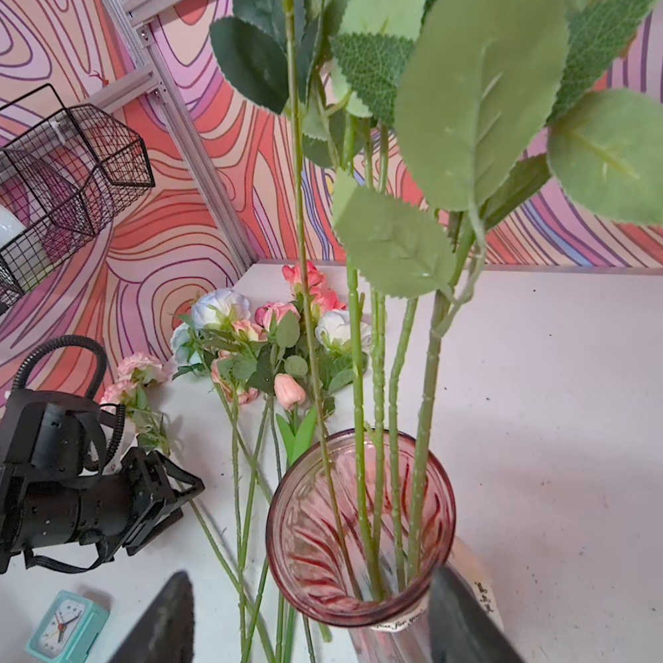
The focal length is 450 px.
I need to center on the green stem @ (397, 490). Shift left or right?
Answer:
right
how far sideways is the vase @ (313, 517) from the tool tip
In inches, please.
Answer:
0.3 right
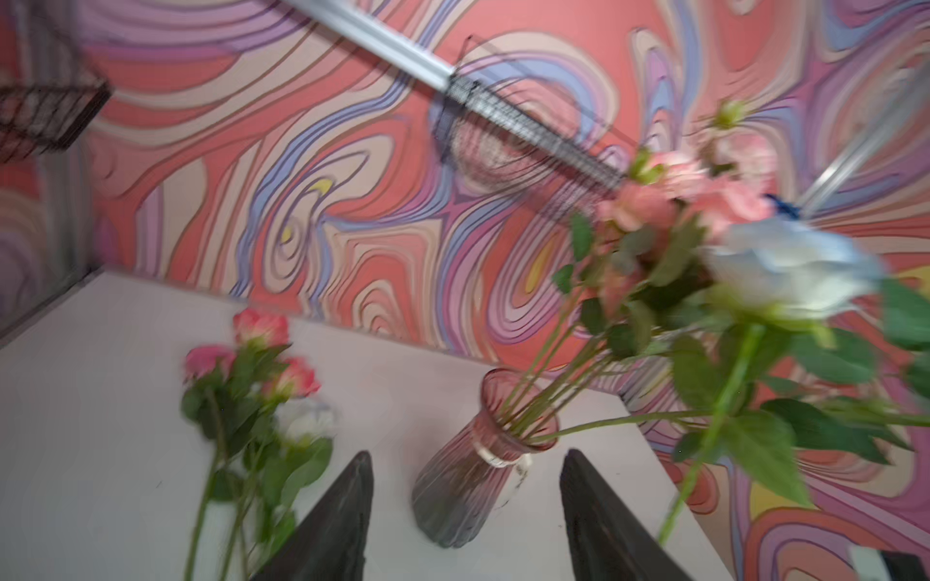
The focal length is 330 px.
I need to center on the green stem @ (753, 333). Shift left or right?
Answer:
right
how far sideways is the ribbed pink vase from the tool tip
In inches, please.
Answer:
0.1 left
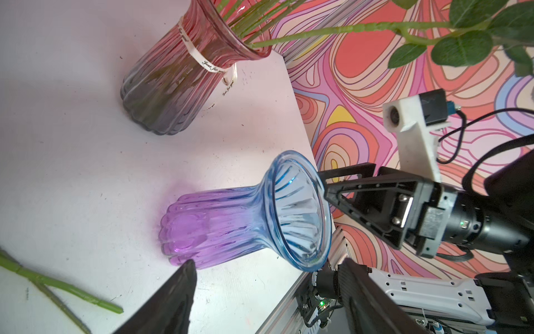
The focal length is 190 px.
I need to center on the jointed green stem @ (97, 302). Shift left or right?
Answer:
left
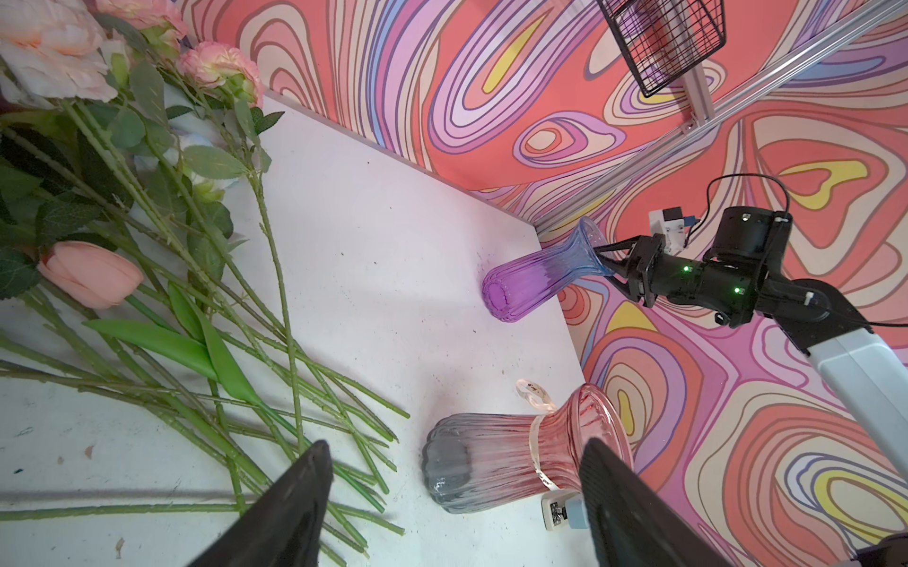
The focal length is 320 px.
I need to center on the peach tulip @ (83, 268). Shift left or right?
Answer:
left
